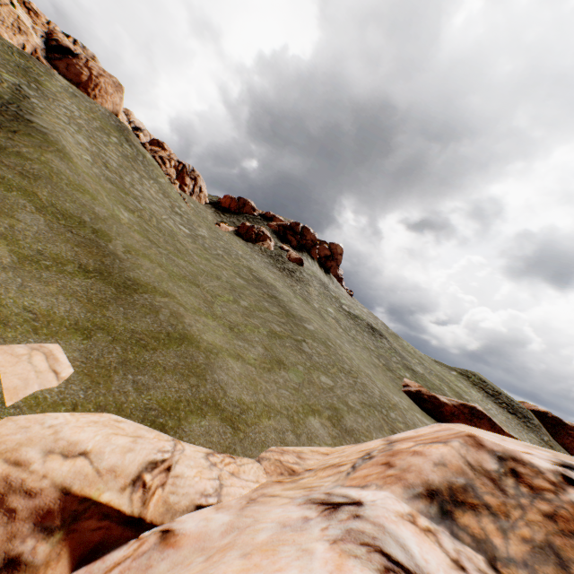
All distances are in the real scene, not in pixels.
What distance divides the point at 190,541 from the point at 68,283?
9197 mm

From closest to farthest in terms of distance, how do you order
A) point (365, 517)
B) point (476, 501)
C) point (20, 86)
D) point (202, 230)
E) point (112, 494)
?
point (365, 517) → point (476, 501) → point (112, 494) → point (20, 86) → point (202, 230)

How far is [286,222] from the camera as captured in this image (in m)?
54.2

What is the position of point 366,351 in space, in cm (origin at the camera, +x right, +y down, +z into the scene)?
(920, 744, 3328)

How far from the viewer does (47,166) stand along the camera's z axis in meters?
14.0

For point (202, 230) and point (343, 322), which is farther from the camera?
point (343, 322)

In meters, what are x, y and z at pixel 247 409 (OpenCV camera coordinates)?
(-1.45, 4.46, 10.45)

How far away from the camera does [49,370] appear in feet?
23.3

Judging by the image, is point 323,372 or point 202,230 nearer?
point 323,372

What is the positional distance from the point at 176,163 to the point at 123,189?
95.0 ft

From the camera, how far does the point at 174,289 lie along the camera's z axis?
1473 centimetres

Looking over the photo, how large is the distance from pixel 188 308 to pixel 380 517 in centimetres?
1194

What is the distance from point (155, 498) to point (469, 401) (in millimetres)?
46349

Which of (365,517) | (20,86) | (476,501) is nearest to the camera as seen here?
(365,517)

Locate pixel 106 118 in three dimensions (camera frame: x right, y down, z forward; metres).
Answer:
(-21.63, -20.12, 34.34)

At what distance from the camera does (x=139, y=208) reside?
70.2 ft

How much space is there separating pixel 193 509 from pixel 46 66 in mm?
49877

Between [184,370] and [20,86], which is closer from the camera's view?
[184,370]

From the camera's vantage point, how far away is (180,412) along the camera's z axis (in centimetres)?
850

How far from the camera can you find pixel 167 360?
10.0m

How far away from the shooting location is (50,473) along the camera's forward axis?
5148 millimetres

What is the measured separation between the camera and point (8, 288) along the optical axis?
8141 millimetres

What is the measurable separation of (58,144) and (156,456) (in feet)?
61.6
